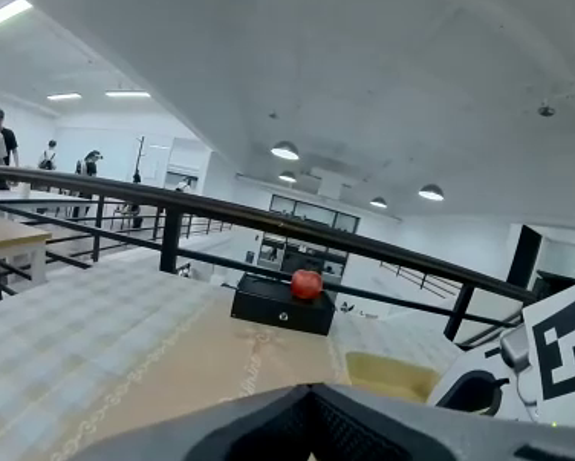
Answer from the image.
**Is a yellow container in the frame?**
yes

